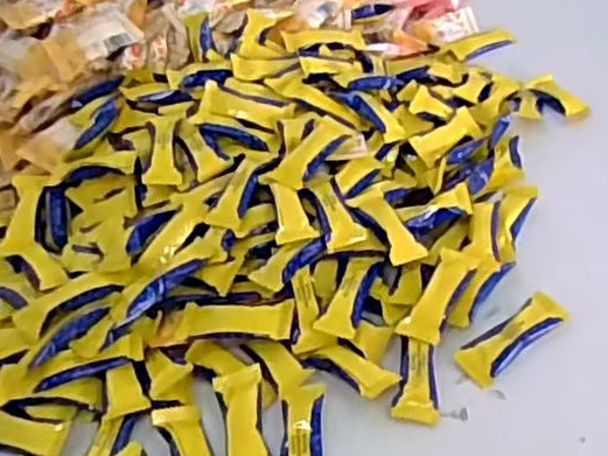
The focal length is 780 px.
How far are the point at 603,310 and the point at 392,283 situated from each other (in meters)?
0.128

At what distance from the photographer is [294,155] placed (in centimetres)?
52.0

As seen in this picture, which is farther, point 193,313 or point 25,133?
point 25,133

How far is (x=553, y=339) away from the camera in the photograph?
0.430m

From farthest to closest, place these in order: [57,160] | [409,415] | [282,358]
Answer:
[57,160] > [282,358] > [409,415]

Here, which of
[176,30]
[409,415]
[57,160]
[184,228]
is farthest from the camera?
[176,30]

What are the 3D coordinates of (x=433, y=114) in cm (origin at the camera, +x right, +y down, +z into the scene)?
(9.9, -8.6, 57.9)

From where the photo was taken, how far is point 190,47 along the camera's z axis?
2.126 feet

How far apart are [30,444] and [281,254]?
0.168 m

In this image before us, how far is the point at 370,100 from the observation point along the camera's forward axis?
57.1 centimetres

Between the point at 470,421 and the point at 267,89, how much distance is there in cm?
29.3

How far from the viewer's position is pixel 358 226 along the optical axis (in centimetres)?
48.5

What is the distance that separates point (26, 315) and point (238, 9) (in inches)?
12.08

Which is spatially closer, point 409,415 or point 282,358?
point 409,415

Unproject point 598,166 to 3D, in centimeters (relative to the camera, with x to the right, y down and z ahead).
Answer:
(21.4, -4.5, 54.2)

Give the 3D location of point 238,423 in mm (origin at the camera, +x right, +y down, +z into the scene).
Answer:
(-33, 102, 427)

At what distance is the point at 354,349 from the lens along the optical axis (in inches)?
18.04

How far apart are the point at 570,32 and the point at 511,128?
217mm

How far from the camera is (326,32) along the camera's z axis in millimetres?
642

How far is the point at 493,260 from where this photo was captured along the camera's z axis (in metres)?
0.473

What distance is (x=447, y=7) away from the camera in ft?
2.546

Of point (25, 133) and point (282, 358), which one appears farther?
point (25, 133)

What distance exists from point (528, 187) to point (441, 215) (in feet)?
0.248
